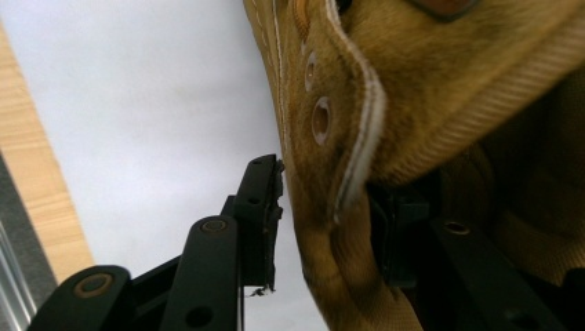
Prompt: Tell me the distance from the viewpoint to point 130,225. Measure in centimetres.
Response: Approximately 21.2cm.

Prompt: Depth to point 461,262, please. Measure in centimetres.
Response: It's about 6.2cm away.

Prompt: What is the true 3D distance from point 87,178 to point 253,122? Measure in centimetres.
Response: Looks like 12.0cm.

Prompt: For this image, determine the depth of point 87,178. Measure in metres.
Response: Somewhere near 0.203m.

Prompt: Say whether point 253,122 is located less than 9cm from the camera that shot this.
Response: no

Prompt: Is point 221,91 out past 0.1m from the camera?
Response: yes

